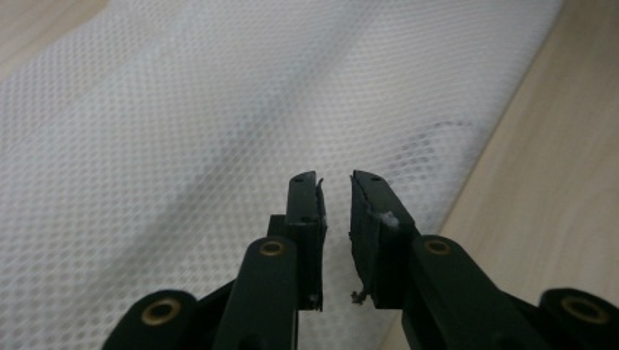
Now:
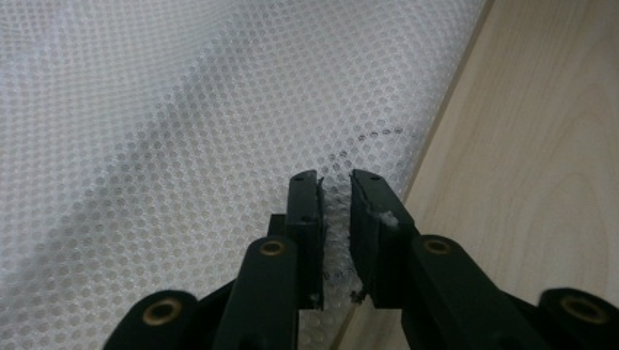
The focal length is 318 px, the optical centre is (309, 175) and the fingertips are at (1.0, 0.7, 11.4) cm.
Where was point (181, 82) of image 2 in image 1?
[282, 80]
